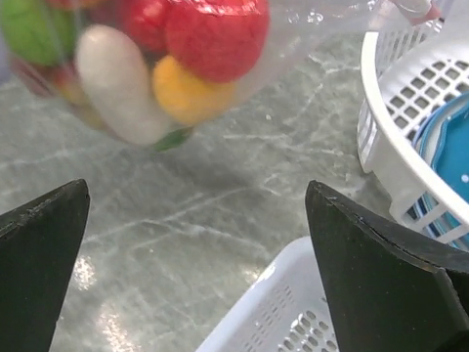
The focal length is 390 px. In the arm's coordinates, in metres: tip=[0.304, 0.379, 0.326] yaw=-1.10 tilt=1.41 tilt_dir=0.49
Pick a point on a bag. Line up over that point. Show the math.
Bag: pixel (152, 19)
Spot straight below the gripper: (242, 306)
Error right in the picture ~ -0.039 m
Error up in the picture ~ 0.144 m
Picture right, in the arm's axes = (cos(yaw), sin(yaw)) = (cos(-1.10), sin(-1.10)) = (0.454, -0.891)
Picture up, in the arm's axes = (-sin(yaw), cos(yaw)) = (0.891, 0.454)
Move = error right * picture right + error up * picture up = -0.039 * (0.454, -0.891) + 0.144 * (0.891, 0.454) = (0.111, 0.100) m
Target = tip + move = (0.304, 0.379) + (0.111, 0.100) = (0.415, 0.479) m
Distance to move = sqrt(0.111**2 + 0.100**2) = 0.149 m
Lined up already (within 0.02 m)? 0.149 >= 0.02, so no
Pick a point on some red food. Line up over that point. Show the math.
Red food: pixel (217, 25)
Spot straight below the gripper: (242, 306)
Error right in the picture ~ 0.007 m (measured in the arm's xy plane; from this camera angle, the point appears left of the landing spot)
Error up in the picture ~ 0.119 m
Picture right, in the arm's axes = (cos(yaw), sin(yaw)) = (cos(-1.10), sin(-1.10)) = (0.454, -0.891)
Picture up, in the arm's axes = (-sin(yaw), cos(yaw)) = (0.891, 0.454)
Move = error right * picture right + error up * picture up = 0.007 * (0.454, -0.891) + 0.119 * (0.891, 0.454) = (0.109, 0.048) m
Target = tip + move = (0.304, 0.379) + (0.109, 0.048) = (0.413, 0.427) m
Distance to move = sqrt(0.109**2 + 0.048**2) = 0.119 m
Lined up already (within 0.02 m)? 0.119 >= 0.02, so no
